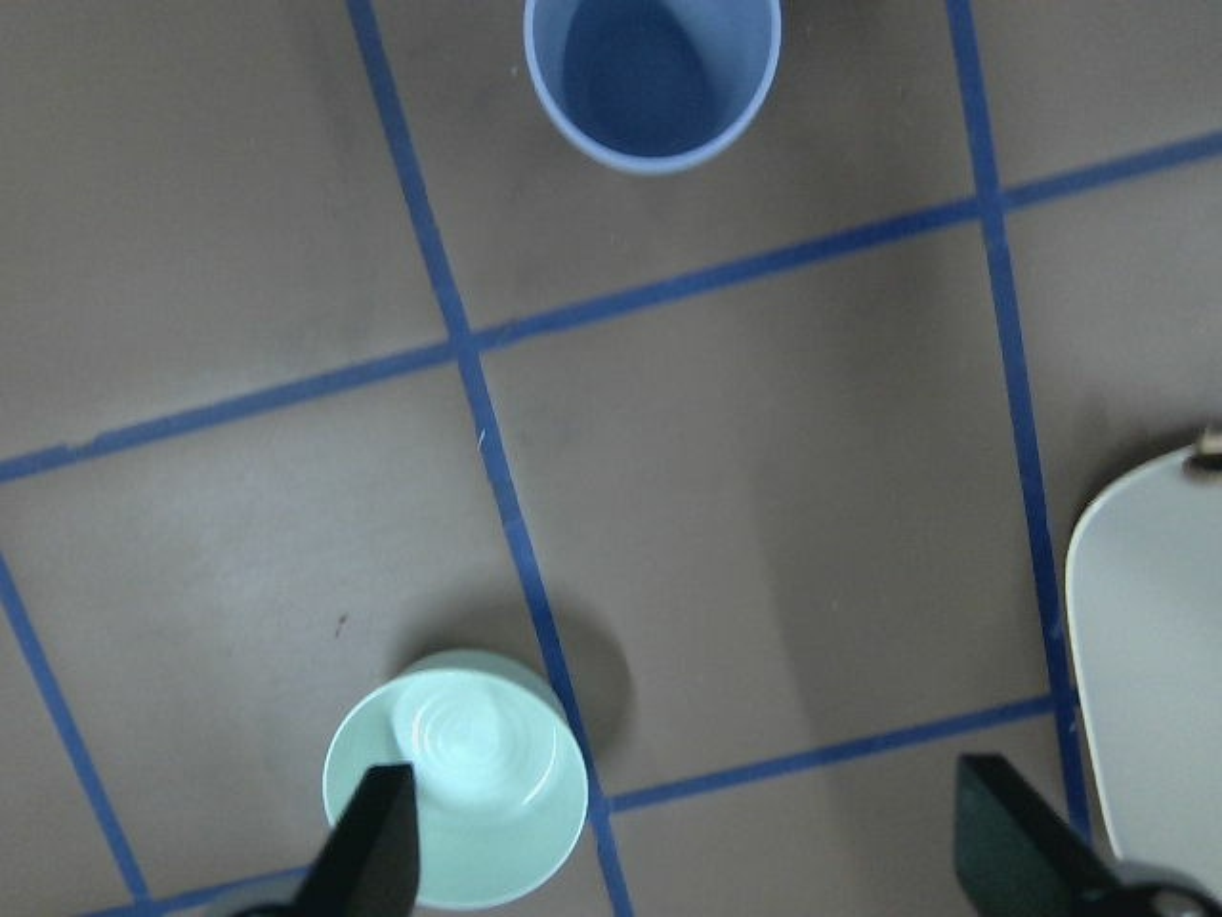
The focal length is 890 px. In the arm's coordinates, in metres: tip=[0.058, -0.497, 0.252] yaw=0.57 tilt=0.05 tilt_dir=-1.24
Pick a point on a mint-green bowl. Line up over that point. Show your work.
Mint-green bowl: pixel (472, 717)
Spot straight below the gripper: (648, 496)
Error right in the image ≈ -0.088 m
Error up in the image ≈ -0.110 m
Image right, in the arm's axes = (cos(yaw), sin(yaw)) = (cos(0.57), sin(0.57)) = (0.842, 0.540)
Image up, in the arm's axes = (-sin(yaw), cos(yaw)) = (-0.540, 0.842)
Move = error right × image right + error up × image up = -0.088 × (0.842, 0.540) + (-0.110) × (-0.540, 0.842) = (-0.015, -0.140) m
Goal = tip + move = (0.058, -0.497) + (-0.015, -0.140) = (0.043, -0.637) m
Distance to move = √((-0.015)² + (-0.140)²) = 0.141 m
Lined up already (within 0.02 m)? 0.141 ≥ 0.02, so no
